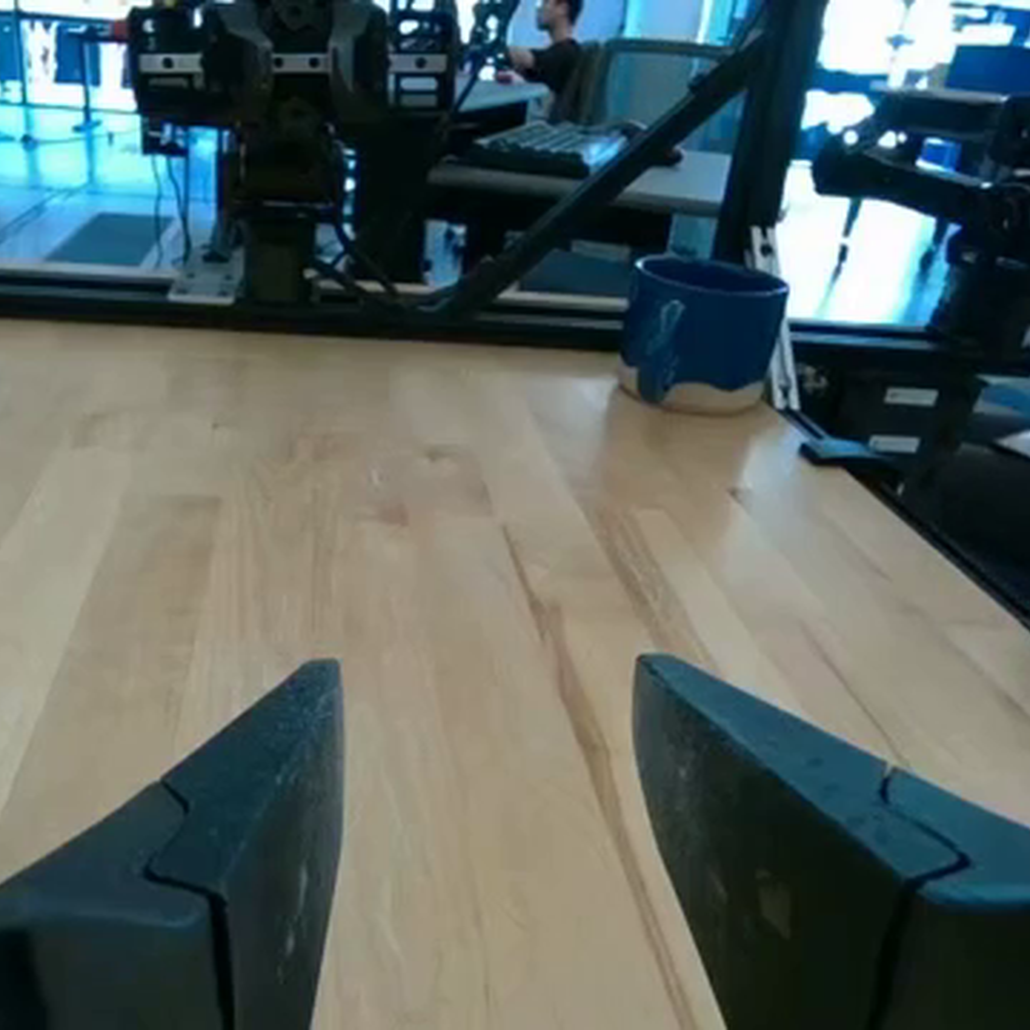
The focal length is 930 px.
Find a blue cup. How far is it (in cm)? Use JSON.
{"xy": [705, 319], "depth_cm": 59.8}
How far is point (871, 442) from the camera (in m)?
0.769
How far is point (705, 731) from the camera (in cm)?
8.6
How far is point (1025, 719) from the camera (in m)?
0.349
